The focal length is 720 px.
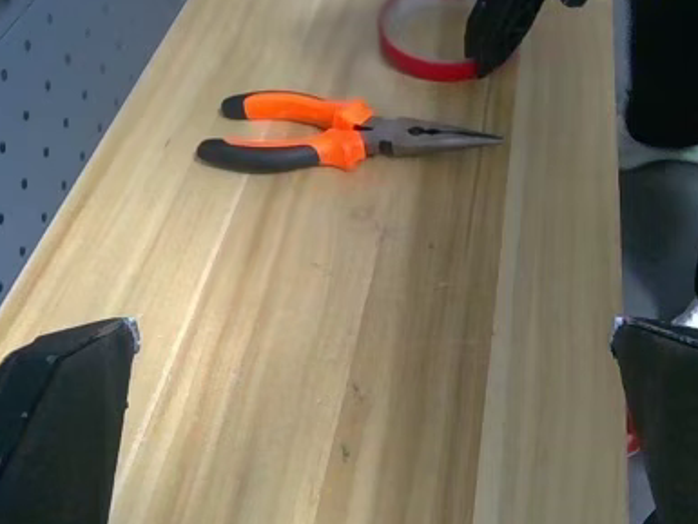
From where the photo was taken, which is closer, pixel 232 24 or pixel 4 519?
pixel 4 519

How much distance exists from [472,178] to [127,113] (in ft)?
0.665

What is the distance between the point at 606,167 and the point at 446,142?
3.21 inches

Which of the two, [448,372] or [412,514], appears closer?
[412,514]

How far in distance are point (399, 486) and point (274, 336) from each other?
0.087 meters

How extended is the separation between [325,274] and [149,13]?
0.221 meters

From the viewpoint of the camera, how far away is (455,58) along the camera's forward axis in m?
0.435

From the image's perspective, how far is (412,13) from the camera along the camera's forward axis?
468 mm

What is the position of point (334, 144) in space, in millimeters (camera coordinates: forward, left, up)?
(377, 8, 61)

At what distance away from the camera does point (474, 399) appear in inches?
11.60

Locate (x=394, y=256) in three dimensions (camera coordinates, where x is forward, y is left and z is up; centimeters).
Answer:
(34.4, -2.1, 0.2)

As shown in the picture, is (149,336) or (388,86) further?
(388,86)

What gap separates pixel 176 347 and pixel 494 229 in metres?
0.160

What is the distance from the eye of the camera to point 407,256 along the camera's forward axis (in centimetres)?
34.3

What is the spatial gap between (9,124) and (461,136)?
0.722 feet

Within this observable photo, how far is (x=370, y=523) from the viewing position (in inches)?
10.41

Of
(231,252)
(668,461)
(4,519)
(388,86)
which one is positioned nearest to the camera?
(4,519)

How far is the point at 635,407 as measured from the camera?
101 mm

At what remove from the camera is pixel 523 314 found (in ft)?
1.045

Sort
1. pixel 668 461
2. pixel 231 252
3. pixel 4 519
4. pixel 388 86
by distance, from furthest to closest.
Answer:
pixel 388 86 > pixel 231 252 > pixel 668 461 > pixel 4 519

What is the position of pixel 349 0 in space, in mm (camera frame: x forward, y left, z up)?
(484, 0, 174)

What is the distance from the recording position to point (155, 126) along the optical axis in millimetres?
410

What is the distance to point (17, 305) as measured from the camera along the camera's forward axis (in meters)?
0.333
